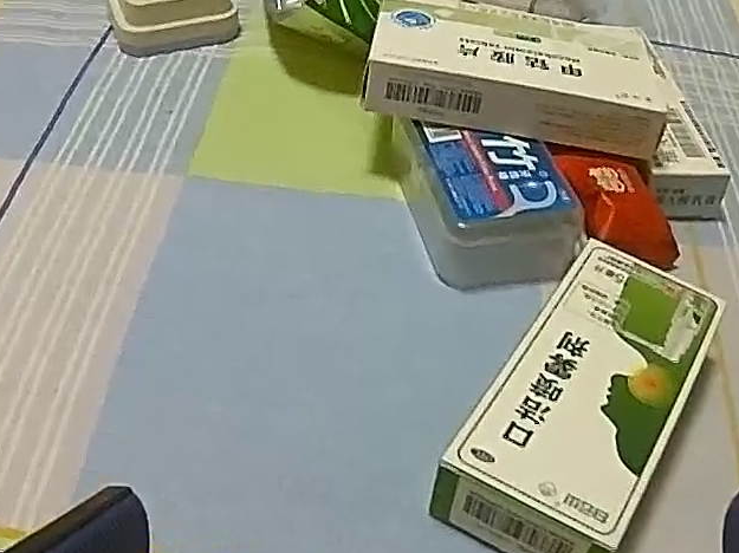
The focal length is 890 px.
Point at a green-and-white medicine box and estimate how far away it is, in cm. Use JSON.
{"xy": [579, 417], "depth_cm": 25.9}
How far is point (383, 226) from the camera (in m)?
0.353
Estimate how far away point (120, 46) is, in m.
0.416
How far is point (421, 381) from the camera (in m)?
0.301
